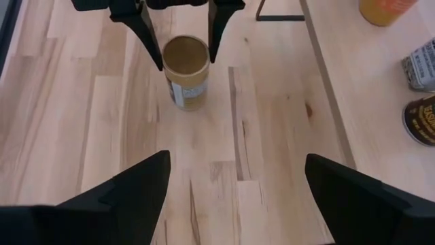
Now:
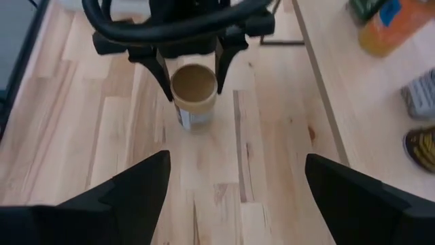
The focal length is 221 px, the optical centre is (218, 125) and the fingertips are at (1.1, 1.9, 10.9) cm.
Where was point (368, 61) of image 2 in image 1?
[369, 30]
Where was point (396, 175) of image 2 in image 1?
[394, 149]
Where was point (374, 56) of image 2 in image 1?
[375, 25]
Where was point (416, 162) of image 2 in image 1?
[413, 135]
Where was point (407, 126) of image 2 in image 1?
[407, 99]
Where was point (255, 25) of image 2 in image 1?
out of view
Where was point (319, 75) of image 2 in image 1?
[318, 50]
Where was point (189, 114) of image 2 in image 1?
[181, 88]
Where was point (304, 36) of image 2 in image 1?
[303, 6]
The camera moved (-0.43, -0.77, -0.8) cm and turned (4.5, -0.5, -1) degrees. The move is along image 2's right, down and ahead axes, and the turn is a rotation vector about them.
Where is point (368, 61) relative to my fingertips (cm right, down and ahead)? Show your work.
Same point in image 1: (369, 30)
Lens distortion: small
Without the rotation = (369, 30) rotated by (-4.5, 0.5, 1) degrees = (369, 52)
Shift in y = 52 − 61 = -9 px, too small to triangulate
Estimated depth ≈ 26.8 cm
Right of the camera ≈ 18.4 cm
Down from the camera ≈ -7.8 cm
From the fingertips = (right, down, depth) − fingertips = (18.4, -7.8, 26.8) − (1.1, 1.9, 10.9) = (17.3, -9.7, 15.9) cm
Would the fingertips close on that exact spot? no
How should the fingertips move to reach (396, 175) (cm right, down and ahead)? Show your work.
Same point in image 1: (394, 149)
Lens distortion: small
Without the rotation = (394, 149) rotated by (-4.5, 0.5, 1) degrees = (399, 170)
Shift in y = 170 − 175 = -5 px, too small to triangulate
Estimated depth ≈ 21.5 cm
Right of the camera ≈ 17.5 cm
Down from the camera ≈ 5.0 cm
From the fingertips = (right, down, depth) − fingertips = (17.5, 5.0, 21.5) − (1.1, 1.9, 10.9) = (16.4, 3.1, 10.6) cm
Would the fingertips close on that exact spot? no
